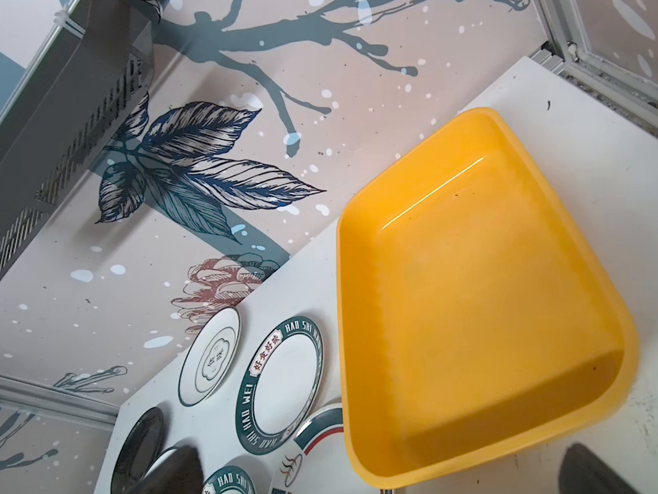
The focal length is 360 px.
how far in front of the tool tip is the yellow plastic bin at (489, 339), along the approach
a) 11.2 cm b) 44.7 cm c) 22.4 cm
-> c
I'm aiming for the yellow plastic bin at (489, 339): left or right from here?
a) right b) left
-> a
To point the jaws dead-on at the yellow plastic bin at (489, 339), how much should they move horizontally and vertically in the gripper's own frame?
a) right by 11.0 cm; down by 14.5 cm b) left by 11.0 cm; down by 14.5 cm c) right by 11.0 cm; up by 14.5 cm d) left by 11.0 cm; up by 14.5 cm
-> a
